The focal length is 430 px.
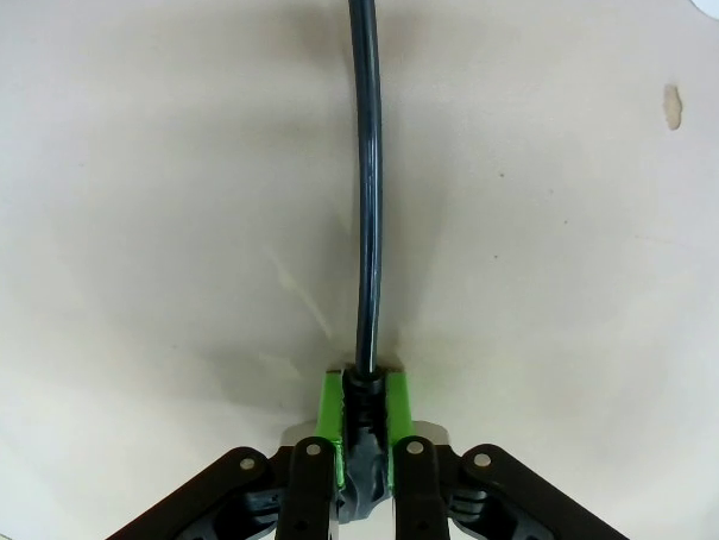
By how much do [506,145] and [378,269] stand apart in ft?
0.180

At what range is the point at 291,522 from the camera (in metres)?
0.078

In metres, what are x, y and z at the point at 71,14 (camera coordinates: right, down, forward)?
(-0.094, -0.085, 0.101)

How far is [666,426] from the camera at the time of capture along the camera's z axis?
0.175 metres

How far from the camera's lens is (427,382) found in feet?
0.517

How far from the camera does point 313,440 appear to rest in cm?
10.4

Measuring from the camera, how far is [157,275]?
14.0 cm

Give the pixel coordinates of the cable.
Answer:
[365,167]

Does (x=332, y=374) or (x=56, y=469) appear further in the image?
(x=56, y=469)

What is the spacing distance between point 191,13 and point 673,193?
0.172 metres

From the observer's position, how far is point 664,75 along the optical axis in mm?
110

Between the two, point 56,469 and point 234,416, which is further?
point 56,469

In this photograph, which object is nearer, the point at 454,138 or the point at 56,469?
the point at 454,138

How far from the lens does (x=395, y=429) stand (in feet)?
0.368

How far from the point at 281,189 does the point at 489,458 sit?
0.314ft

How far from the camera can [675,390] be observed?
6.49 inches

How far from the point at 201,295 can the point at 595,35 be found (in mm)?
157

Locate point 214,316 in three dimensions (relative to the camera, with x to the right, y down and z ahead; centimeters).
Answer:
(-5.1, 1.6, 14.6)
